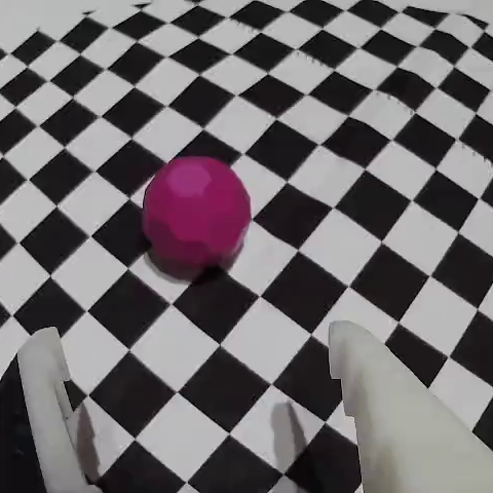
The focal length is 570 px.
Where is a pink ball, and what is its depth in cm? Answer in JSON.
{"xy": [196, 202], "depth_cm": 15.7}
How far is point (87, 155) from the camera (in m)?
0.204
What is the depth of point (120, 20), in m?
0.245
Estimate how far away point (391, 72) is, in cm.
22.9
